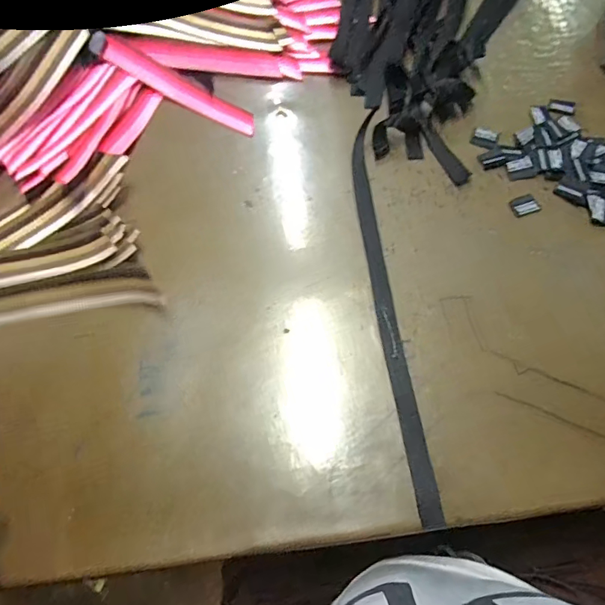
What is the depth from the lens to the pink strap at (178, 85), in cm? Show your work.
Edge pixels: (104, 45), (253, 132)
True size across the line of sight ≈ 17.2 cm
Size in the image = √((253 - 104)² + (132 - 45)²) = 173 px
Focal length ≈ 460 px
Depth = focal length × true size / size in the image = 460 × 17.2 / 173 = 45.7 cm
